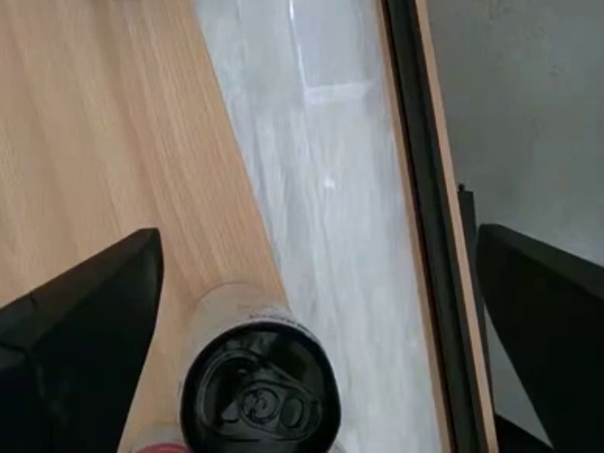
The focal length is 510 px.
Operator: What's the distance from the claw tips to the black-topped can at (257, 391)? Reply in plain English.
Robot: The gap from the gripper tips to the black-topped can at (257, 391) is around 7.7 centimetres.
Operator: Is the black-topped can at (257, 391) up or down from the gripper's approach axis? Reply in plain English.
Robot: For pointing at the black-topped can at (257, 391), the required vertical shift in the gripper frame is down.
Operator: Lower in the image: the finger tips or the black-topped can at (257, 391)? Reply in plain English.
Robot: In the image, the black-topped can at (257, 391) appears lower than the finger tips.
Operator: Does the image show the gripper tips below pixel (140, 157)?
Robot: Yes.
